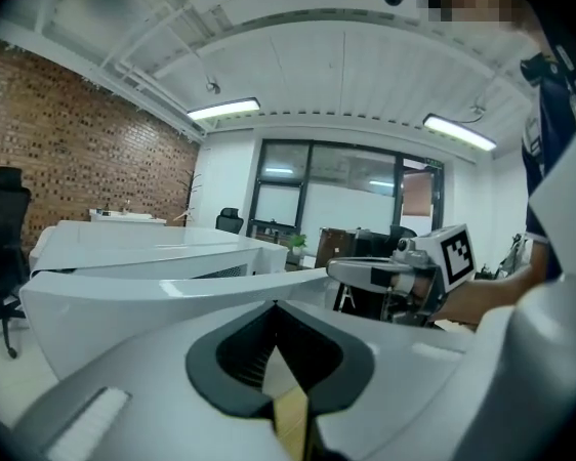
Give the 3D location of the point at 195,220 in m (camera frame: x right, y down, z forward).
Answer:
(-1.819, -0.191, 2.745)

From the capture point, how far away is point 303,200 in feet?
8.600

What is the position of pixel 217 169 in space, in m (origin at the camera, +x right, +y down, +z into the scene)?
(-1.327, -1.168, 2.662)

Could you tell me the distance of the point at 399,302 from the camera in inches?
6.80

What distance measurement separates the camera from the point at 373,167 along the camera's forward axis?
7.892ft

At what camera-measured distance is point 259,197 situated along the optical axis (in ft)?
9.124

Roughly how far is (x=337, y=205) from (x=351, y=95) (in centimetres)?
166.5

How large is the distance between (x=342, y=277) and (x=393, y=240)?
1.049m

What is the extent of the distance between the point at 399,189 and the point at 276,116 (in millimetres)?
2435

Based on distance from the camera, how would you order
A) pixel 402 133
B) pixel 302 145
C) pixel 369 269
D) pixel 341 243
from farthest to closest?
1. pixel 302 145
2. pixel 402 133
3. pixel 341 243
4. pixel 369 269

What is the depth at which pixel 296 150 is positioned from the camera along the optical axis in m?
2.650

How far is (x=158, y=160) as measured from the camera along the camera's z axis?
1957 millimetres

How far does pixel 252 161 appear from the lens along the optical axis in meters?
2.572

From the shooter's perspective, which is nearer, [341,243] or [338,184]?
[341,243]

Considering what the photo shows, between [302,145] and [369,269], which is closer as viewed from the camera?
[369,269]

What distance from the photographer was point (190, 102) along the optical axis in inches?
75.62

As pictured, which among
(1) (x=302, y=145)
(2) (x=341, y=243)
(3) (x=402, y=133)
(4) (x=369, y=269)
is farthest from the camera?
(1) (x=302, y=145)

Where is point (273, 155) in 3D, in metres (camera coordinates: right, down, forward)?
(-0.269, -1.423, 2.734)

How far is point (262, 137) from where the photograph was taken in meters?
2.730

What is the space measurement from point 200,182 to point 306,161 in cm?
209.9

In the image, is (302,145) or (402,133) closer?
(402,133)

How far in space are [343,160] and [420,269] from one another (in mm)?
2801

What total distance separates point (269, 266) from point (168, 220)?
9.830ft
